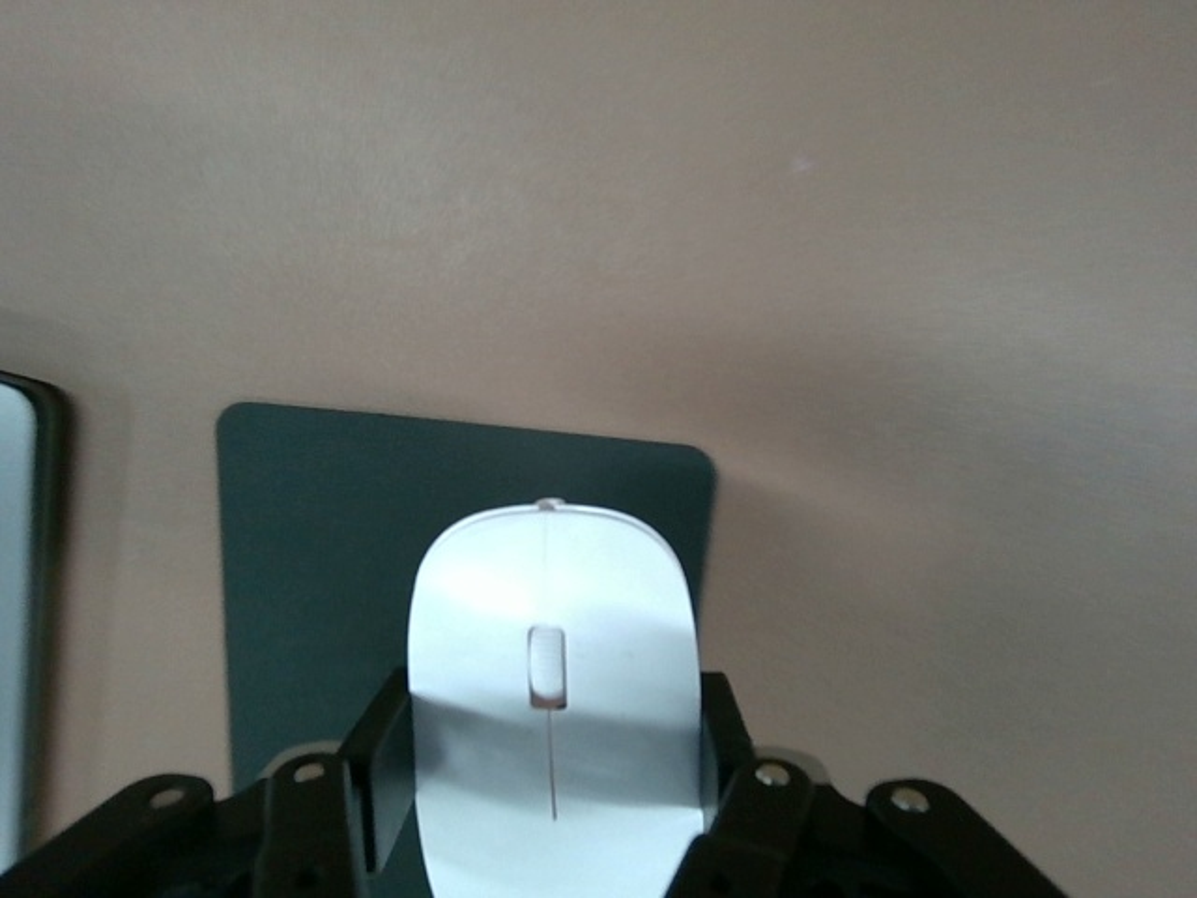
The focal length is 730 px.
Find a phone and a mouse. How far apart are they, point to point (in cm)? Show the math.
Phone: at (30, 406), depth ≈ 22.5 cm
Mouse: at (554, 640), depth ≈ 13.5 cm
Gap across the image ≈ 17.8 cm
Depth gap = 22.5 − 13.5 = 9.0 cm
Straight-line distance = √(gap across the image² + depth gap²) = √(17.8² + 9.0²) = 19.9 cm
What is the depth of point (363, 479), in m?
0.235
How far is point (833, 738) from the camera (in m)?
0.248
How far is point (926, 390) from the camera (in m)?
0.220
